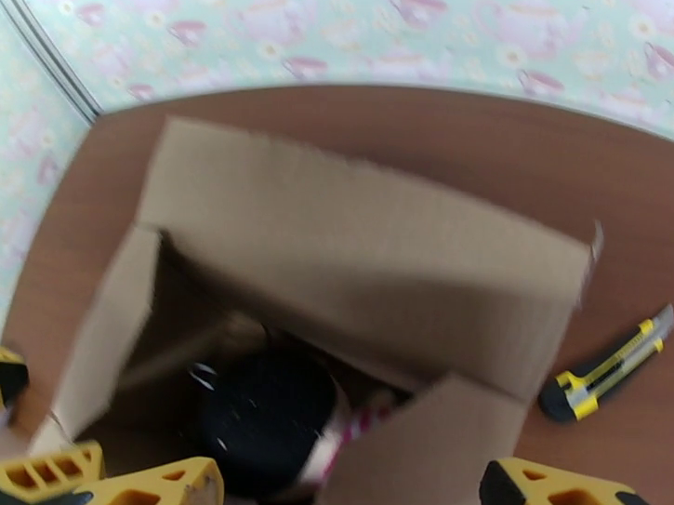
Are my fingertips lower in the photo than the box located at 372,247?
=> yes
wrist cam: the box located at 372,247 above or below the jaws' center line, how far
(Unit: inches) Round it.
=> 1in up
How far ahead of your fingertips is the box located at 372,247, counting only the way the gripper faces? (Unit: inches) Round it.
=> 4in
